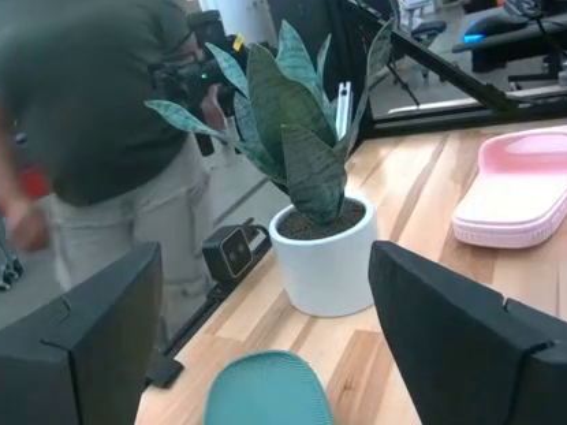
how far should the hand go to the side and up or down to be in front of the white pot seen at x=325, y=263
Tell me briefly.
Shift it 7.0 cm right and 13.3 cm down.
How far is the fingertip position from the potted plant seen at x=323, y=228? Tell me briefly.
28.9 cm away.
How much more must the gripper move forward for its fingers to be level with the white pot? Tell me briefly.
The white pot is 21.8 cm ahead.
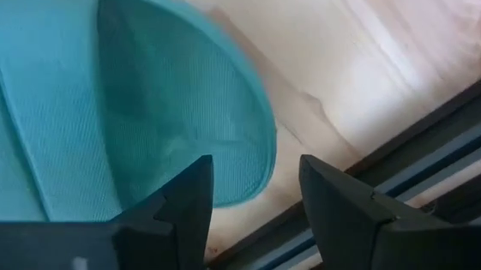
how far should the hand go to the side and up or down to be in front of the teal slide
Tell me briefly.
Shift it 6.0 cm left and 2.1 cm up.
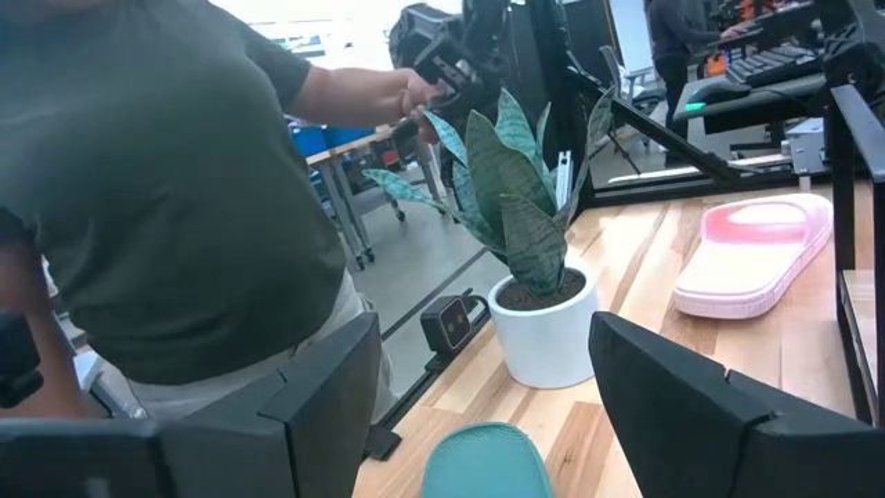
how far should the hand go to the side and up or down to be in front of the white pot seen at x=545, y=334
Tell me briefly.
Shift it 7.0 cm right and 13.3 cm down.
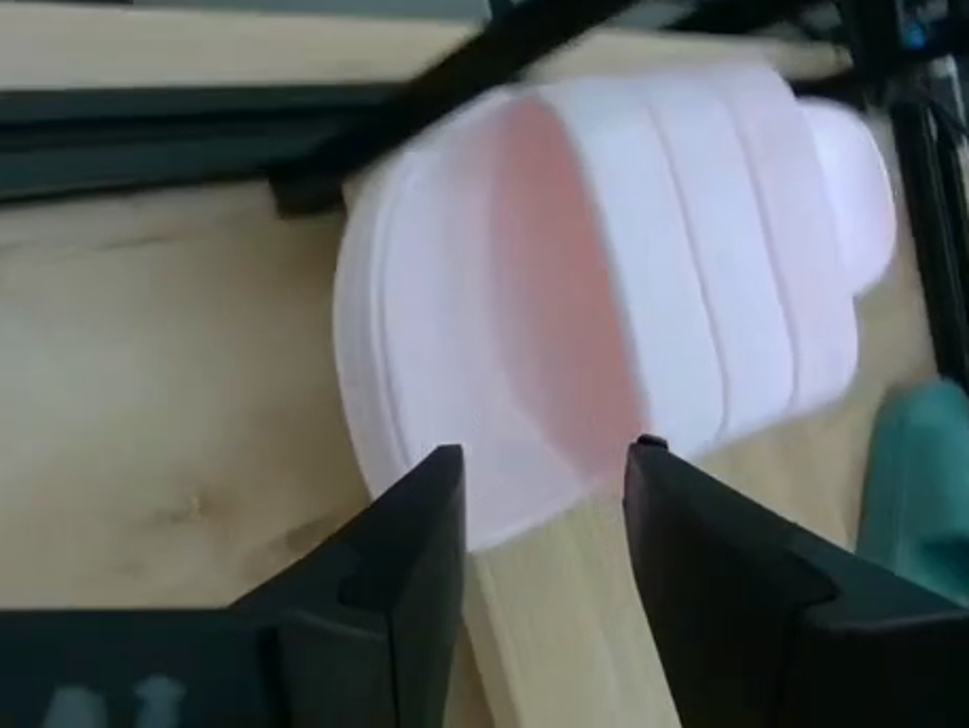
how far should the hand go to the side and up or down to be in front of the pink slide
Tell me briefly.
Shift it 1.9 cm right and 2.9 cm up.
